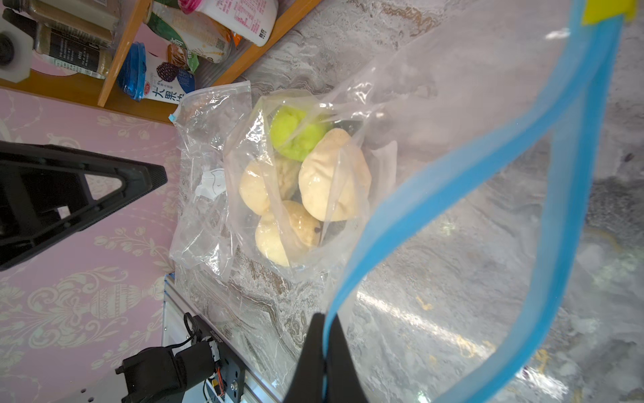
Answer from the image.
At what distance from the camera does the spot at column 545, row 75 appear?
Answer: approx. 165 mm
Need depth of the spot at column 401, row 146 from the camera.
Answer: approx. 230 mm
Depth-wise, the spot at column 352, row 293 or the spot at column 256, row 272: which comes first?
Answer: the spot at column 352, row 293
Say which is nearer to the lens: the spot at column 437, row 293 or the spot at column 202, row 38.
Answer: the spot at column 437, row 293
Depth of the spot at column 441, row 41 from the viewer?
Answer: approx. 208 mm
